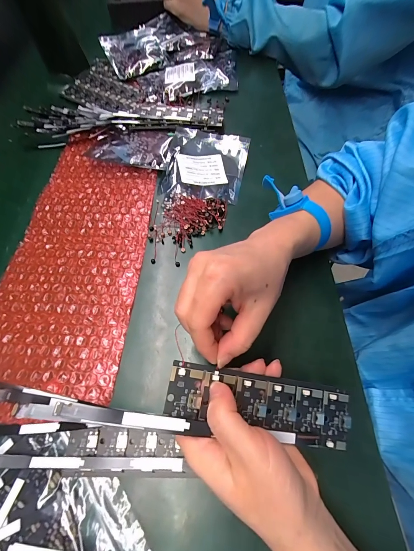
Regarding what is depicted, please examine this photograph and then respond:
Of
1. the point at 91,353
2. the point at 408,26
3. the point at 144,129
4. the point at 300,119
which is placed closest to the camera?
the point at 91,353

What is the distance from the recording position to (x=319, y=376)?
0.690ft

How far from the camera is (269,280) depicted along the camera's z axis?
6.08 inches

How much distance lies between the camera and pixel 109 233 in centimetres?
28.0

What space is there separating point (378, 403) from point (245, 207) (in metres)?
0.242

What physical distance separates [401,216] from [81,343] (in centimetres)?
28.0

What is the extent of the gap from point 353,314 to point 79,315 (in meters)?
0.285

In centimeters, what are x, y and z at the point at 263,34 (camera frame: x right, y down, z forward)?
(9.4, -40.4, 41.1)

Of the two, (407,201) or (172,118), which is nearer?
(407,201)

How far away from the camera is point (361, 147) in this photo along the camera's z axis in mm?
233

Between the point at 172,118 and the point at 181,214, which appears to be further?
the point at 172,118

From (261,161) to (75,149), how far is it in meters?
0.259

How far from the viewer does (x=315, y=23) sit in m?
0.402

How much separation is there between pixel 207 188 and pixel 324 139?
0.505m

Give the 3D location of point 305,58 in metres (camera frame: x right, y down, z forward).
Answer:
(0.170, -0.373, 0.423)

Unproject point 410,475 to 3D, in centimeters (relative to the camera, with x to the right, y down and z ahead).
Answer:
(15.3, 15.0, 18.5)

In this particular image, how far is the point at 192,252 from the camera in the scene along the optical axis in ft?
0.889

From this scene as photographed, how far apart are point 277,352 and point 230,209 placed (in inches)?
6.66

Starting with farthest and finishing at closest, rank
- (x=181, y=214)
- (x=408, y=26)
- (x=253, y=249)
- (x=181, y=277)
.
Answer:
(x=408, y=26) > (x=181, y=214) > (x=181, y=277) > (x=253, y=249)

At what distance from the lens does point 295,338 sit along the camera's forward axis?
8.99 inches

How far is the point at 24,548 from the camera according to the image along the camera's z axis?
161 millimetres

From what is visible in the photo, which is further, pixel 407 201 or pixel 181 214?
pixel 181 214

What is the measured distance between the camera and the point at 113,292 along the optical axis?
245 mm
